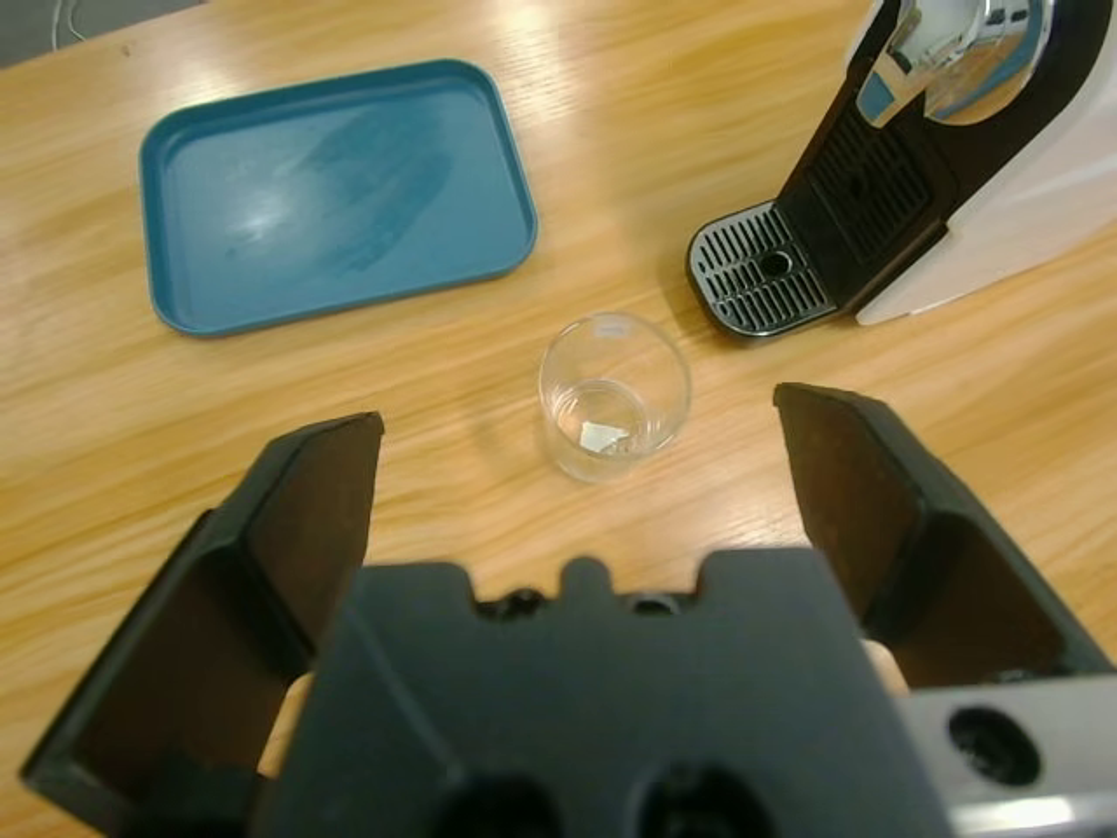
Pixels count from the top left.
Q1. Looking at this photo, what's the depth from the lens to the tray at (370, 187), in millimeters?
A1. Roughly 344 millimeters from the viewpoint.

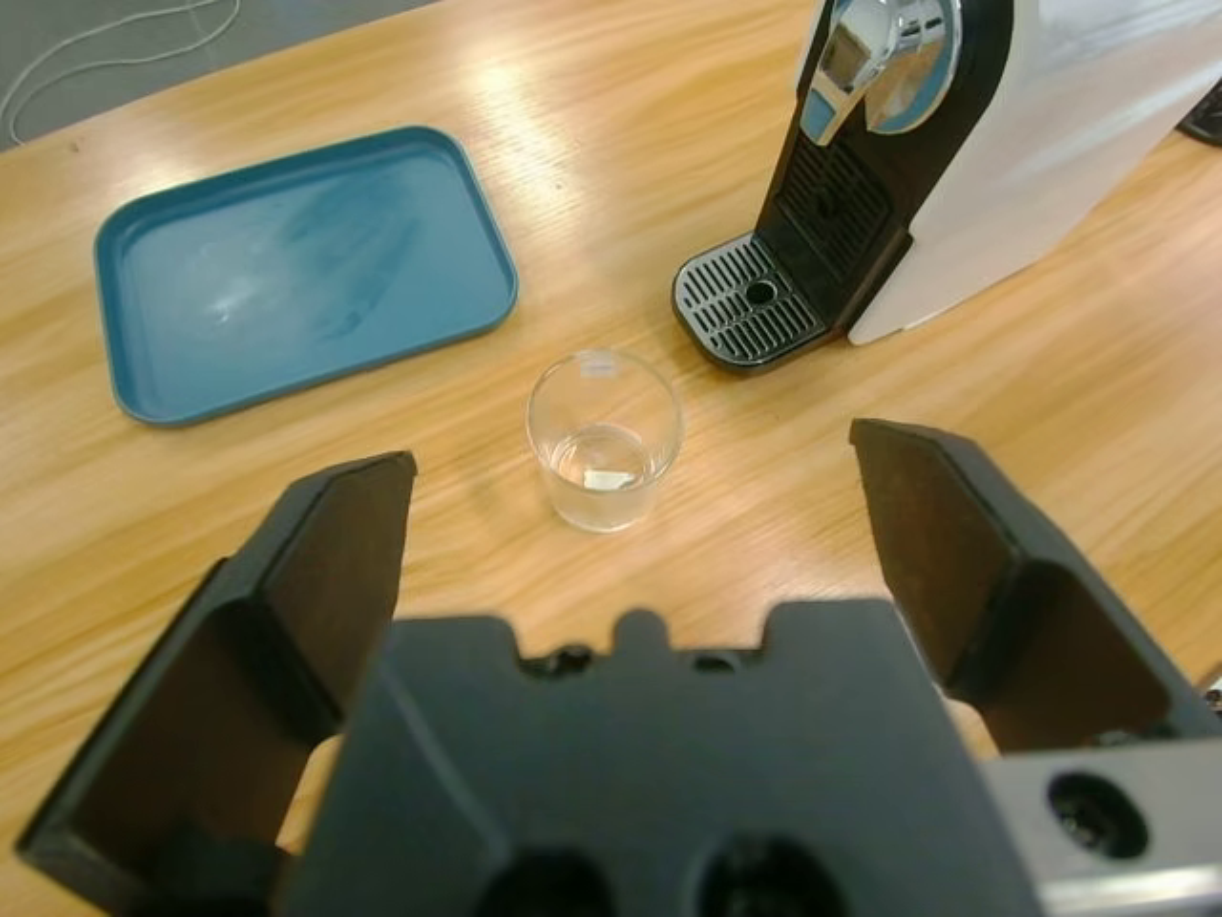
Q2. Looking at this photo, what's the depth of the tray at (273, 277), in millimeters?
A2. Roughly 356 millimeters from the viewpoint.

